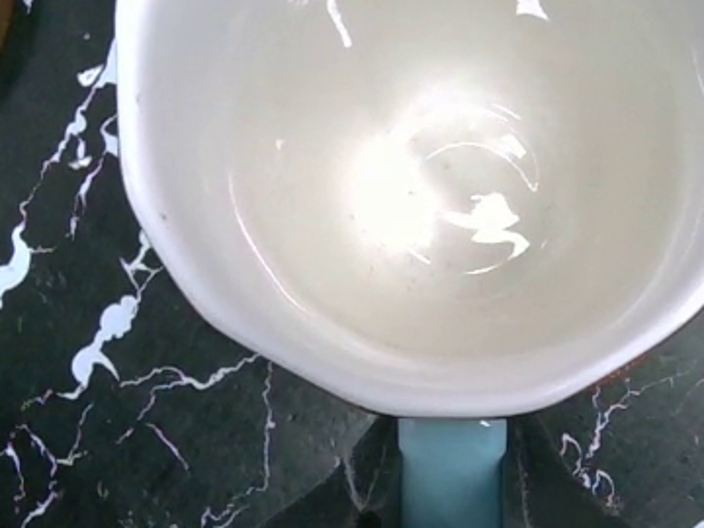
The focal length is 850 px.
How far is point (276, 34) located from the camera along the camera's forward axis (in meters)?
0.118

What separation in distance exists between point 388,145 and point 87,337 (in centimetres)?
15.8

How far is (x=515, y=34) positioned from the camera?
0.114 m

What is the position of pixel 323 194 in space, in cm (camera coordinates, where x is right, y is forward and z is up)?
(-0.3, 11.9, 0.9)

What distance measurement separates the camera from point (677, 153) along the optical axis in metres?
0.104

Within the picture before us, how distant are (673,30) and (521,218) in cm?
3.1

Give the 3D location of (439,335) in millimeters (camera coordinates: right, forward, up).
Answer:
(12, 112, -9)

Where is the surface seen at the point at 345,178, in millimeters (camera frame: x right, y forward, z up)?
(0, 120, 11)

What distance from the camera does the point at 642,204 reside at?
0.348 feet

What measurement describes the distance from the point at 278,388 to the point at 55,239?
0.246ft

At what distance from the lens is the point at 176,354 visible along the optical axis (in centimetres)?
24.5

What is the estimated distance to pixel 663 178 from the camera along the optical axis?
0.105 metres

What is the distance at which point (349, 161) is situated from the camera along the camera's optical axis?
12.0cm

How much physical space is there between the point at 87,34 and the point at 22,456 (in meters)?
0.119

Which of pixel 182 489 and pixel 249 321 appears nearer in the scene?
pixel 249 321

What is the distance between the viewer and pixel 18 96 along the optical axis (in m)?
0.256

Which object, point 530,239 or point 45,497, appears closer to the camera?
point 530,239

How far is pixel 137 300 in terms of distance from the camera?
248 mm
